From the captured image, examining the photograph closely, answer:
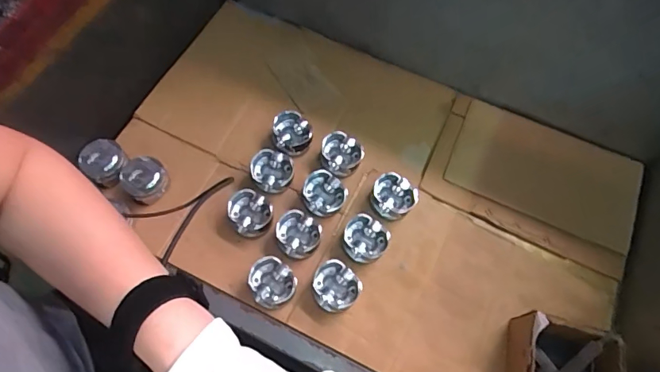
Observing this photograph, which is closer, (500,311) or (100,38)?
(500,311)

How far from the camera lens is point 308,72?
1.036 meters

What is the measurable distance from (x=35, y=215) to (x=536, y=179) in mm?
931

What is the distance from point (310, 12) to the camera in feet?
3.504

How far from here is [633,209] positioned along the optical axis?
0.933 m

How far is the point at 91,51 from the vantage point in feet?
3.912

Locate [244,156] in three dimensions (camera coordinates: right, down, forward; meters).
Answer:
(-0.181, -0.063, 0.932)

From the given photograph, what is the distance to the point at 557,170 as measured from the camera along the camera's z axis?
97.1 centimetres

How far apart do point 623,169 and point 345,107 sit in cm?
59.6

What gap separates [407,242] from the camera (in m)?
0.880

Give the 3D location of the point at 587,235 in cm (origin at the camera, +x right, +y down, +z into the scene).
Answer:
(52.0, 10.0, 93.5)

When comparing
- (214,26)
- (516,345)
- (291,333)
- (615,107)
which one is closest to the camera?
(291,333)

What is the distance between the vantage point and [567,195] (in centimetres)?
95.6

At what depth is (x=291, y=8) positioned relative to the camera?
42.32 inches

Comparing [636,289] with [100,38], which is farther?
[100,38]

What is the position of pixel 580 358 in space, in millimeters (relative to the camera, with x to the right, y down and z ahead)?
(408, 281, 757)

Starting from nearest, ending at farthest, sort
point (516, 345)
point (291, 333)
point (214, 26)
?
1. point (291, 333)
2. point (516, 345)
3. point (214, 26)

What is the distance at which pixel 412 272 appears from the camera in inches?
34.24

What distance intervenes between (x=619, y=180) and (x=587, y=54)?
286mm

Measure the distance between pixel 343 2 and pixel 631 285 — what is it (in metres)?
0.820

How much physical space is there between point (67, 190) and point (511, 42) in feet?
2.762

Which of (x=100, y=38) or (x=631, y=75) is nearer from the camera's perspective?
(x=631, y=75)

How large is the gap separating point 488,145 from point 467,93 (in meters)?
0.130
